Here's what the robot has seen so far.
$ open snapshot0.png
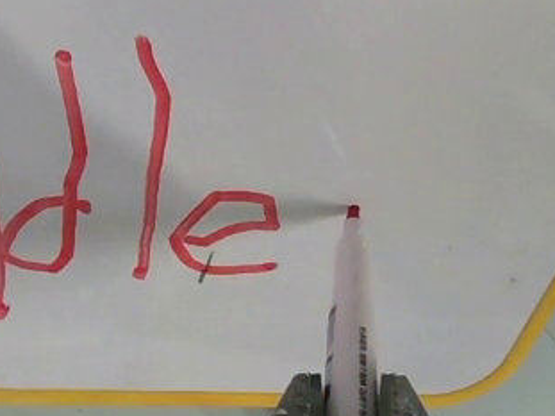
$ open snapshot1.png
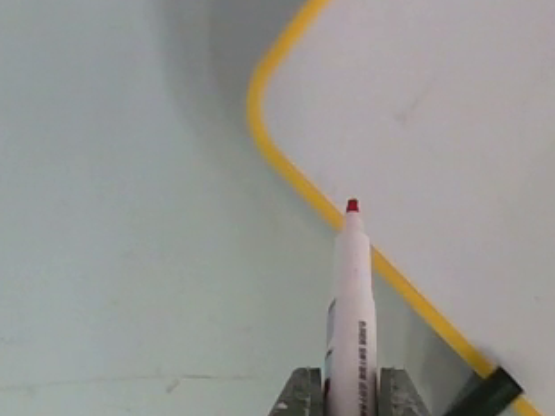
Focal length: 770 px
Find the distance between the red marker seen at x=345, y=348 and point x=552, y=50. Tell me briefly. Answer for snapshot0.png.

Looks like 81 mm.

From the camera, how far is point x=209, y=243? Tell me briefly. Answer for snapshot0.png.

It's roughly 191 mm from the lens.

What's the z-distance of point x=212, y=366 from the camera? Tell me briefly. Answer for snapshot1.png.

Estimated at 282 mm.

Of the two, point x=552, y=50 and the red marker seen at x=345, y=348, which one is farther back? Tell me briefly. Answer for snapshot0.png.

Farther: point x=552, y=50

